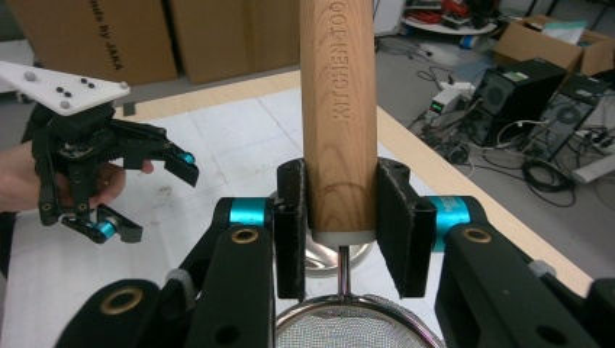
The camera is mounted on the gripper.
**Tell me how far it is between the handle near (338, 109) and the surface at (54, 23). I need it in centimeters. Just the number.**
190.3

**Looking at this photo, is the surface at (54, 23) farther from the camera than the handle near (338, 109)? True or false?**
True.

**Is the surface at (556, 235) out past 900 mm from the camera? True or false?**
True.

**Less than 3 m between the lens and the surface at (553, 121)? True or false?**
True.

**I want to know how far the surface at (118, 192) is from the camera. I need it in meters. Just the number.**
0.323

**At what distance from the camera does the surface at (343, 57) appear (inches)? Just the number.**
4.0

